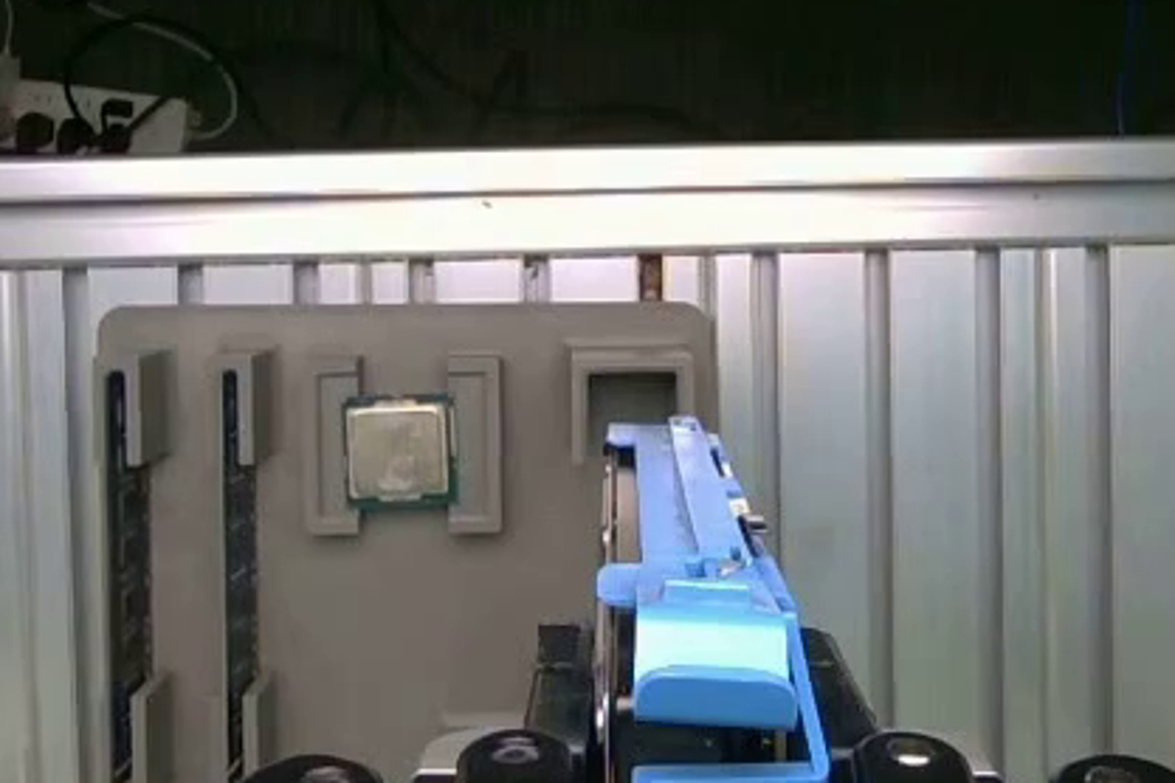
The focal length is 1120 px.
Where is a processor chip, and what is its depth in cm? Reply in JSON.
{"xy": [398, 435], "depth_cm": 36.7}
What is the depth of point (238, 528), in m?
0.365
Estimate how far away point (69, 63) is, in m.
1.214
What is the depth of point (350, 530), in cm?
36.9
